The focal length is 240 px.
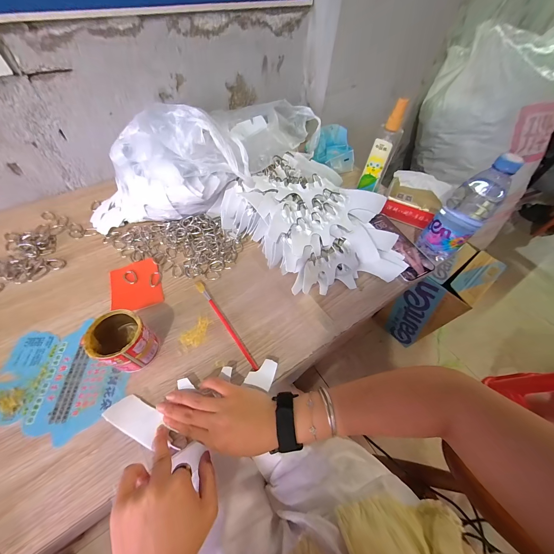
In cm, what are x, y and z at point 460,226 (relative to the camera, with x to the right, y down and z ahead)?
(33.0, -9.1, 42.6)

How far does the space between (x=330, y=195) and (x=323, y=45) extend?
1.301ft

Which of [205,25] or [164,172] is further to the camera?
[205,25]

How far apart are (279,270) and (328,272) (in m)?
0.090

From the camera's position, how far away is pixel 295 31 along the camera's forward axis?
55.0 cm

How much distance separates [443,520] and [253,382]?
327mm

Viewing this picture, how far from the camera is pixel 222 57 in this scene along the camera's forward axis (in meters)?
0.518

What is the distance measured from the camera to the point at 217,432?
0.895 feet

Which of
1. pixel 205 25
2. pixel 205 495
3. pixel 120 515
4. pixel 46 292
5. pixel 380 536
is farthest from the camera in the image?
pixel 205 25

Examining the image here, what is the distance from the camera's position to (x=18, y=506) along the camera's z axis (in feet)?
0.836

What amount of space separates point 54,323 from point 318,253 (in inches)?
17.29

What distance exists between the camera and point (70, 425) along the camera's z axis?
0.297 m

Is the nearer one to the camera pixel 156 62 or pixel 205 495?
pixel 205 495

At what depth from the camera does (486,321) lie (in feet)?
3.273

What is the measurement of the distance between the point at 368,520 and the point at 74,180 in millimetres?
837

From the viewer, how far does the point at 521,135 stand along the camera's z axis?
0.678 metres

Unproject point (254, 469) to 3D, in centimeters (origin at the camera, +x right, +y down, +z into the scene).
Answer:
(-4.1, 36.2, 44.6)

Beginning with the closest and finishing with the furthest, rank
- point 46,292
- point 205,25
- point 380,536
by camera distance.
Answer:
point 380,536 < point 46,292 < point 205,25

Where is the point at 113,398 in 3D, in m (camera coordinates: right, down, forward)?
(-0.217, 0.162, 0.315)

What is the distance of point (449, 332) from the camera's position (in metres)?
1.012

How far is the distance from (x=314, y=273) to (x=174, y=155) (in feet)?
1.042

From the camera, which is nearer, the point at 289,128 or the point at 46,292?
the point at 46,292

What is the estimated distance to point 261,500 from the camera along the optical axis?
41.0 cm
